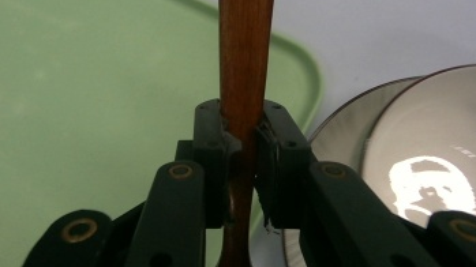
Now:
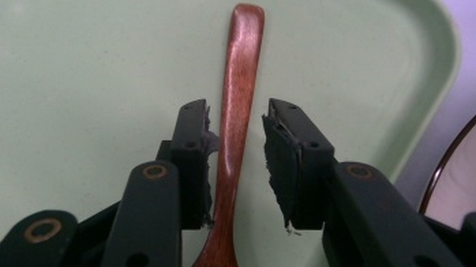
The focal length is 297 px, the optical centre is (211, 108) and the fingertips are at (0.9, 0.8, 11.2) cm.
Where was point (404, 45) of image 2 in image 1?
[295, 80]
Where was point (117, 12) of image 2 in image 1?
[107, 73]
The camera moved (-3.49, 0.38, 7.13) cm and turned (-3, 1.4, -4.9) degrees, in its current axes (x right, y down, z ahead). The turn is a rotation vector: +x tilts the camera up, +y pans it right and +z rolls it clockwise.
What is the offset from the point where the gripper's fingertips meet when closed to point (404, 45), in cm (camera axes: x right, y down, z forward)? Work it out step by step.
Match in image 1: (295, 80)
Lens distortion: small
With the camera's turn undone = (295, 80) rotated by (3, -1.4, 4.9) degrees = (290, 71)
Parallax in x = 290 - 404 = -114 px
Pixels from centre = 290 - 211 = 79 px
Depth = (focal length * move right - pixels from centre * move ahead) / parallax = (297 * (-3.49) - 79 * 7.13) / (-114) = (-1036.53 - 563.27) / (-114) = -1599.8 / (-114) = 14.0 cm
Right of the camera = (x - centre x) * depth / focal length = (404 - 211) * 14.0 / 297 = 9.1 cm
Down from the camera = (y - centre y) * depth / focal length = (45 - 108) * 14.0 / 297 = -3.0 cm
From the fingertips = (right, down, depth) - fingertips = (9.1, -3.0, 14.0) - (0.9, 0.8, 11.2) = (8.2, -3.8, 2.8) cm
Would closing now pinch that exact spot? no
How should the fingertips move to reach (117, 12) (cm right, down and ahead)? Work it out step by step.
Match in image 1: (107, 73)
Lens distortion: small
With the camera's turn undone = (107, 73) rotated by (3, -1.4, 4.9) degrees = (102, 48)
Parallax in y = 48 - 12 = 36 px
Pixels from centre = 48 - 108 = -60 px
Depth = (focal length * move down - pixels from centre * move ahead) / parallax = (297 * 0.38 - (-60) * 7.13) / 36 = (112.86 - (-427.8)) / 36 = 540.66 / 36 = 15.0 cm
Right of the camera = (x - centre x) * depth / focal length = (117 - 211) * 15.0 / 297 = -4.7 cm
Down from the camera = (y - centre y) * depth / focal length = (12 - 108) * 15.0 / 297 = -4.8 cm
From the fingertips = (right, down, depth) - fingertips = (-4.7, -4.8, 15.0) - (0.9, 0.8, 11.2) = (-5.6, -5.6, 3.8) cm
Would closing now pinch that exact spot? no
